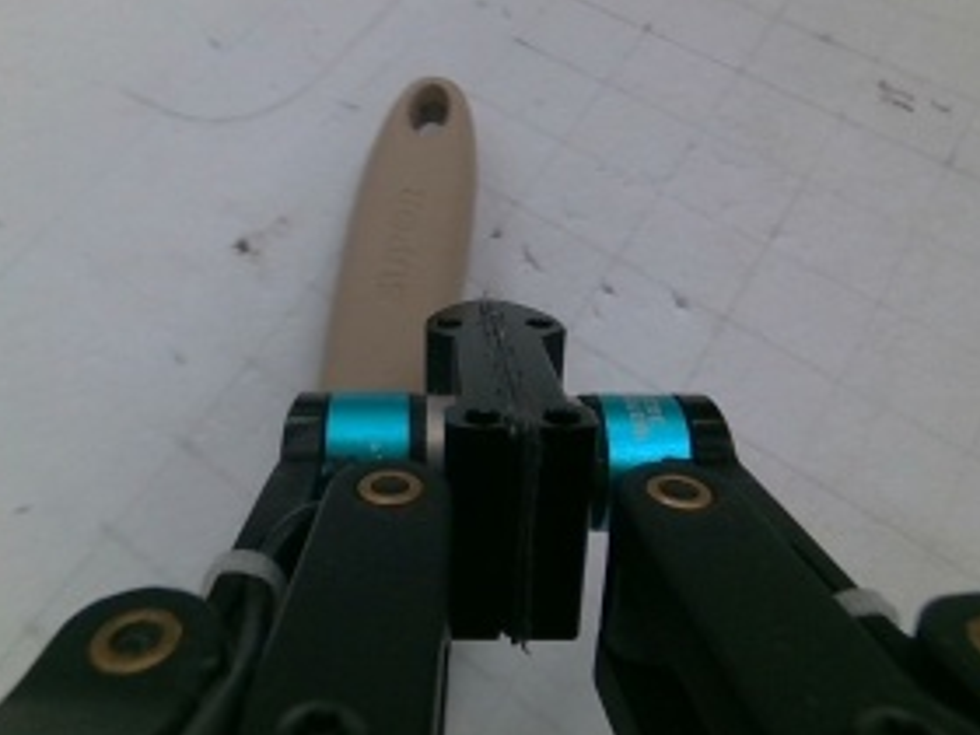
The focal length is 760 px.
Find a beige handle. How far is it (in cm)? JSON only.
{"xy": [404, 257], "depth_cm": 12.4}
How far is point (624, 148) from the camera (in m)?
0.165
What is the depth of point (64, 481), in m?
0.140
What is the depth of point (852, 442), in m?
0.136
